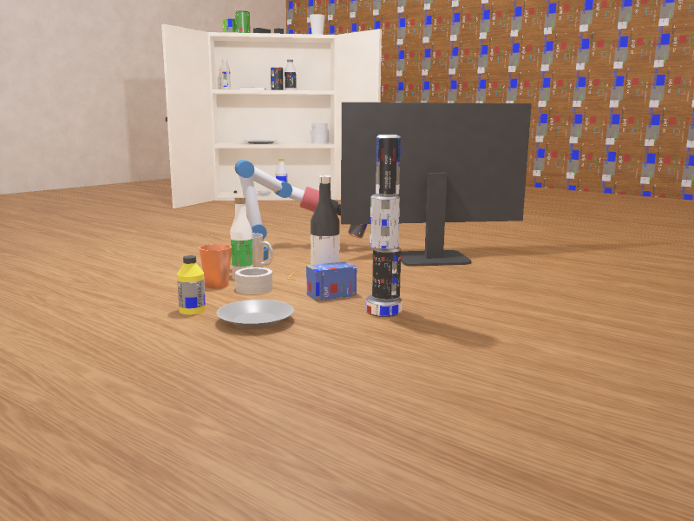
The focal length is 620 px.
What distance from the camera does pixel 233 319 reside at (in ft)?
4.62

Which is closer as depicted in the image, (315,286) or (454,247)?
(315,286)

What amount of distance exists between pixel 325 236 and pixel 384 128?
0.47 metres

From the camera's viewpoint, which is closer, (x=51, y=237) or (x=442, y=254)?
(x=442, y=254)

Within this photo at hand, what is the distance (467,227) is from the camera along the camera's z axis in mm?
2553

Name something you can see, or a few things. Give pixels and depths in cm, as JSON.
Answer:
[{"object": "bottle", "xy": [241, 238], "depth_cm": 171.6}, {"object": "monitor", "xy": [438, 166], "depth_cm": 193.5}]

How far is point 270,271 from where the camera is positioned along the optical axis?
1654 millimetres

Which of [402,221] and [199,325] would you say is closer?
[199,325]

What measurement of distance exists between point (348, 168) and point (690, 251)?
124.1 centimetres

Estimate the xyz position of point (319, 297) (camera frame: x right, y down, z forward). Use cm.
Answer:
(-6.9, 9.3, 156.0)

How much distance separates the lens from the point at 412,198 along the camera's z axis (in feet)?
6.39

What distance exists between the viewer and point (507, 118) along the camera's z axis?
76.06 inches

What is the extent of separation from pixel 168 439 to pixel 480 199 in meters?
1.36

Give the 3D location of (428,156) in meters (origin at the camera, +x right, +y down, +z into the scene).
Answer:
(0.255, -0.322, 1.923)

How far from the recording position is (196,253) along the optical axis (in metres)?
2.07

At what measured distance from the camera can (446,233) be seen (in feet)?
8.01

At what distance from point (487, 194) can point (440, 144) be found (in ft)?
0.75

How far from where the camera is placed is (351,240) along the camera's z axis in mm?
2283
